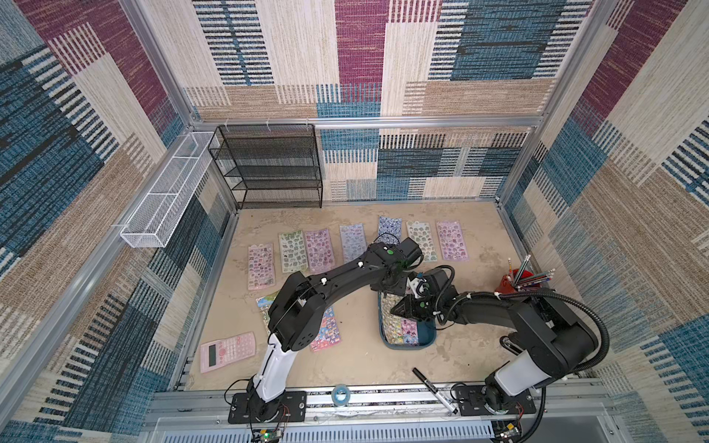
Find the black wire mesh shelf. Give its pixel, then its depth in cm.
(263, 165), 112.0 cm
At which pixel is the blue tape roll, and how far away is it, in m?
(340, 394), 0.779 m
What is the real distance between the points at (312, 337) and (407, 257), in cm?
31.4
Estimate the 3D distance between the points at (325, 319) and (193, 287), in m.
0.474
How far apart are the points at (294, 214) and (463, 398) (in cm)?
88.0
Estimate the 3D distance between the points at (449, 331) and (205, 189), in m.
0.997
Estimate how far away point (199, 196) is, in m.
1.012
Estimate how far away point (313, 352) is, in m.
0.840
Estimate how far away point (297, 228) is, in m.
1.150
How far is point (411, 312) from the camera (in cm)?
80.7
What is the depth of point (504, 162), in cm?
112.3
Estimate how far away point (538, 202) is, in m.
1.029
